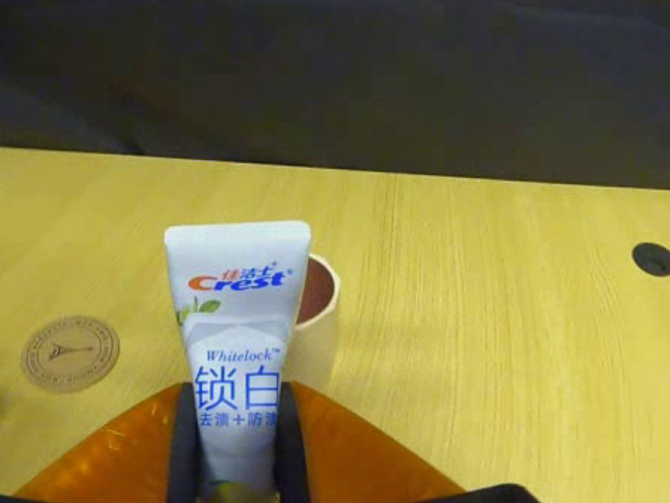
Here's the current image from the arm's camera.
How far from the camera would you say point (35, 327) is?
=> 14.8 inches.
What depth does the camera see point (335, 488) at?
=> 3.7 inches.
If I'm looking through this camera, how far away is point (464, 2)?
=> 14.5 inches.
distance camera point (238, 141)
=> 21.7 inches.
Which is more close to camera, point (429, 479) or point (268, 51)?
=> Point (429, 479).
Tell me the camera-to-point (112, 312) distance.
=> 15.7 inches.
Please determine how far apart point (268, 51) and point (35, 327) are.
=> 14.9 inches.
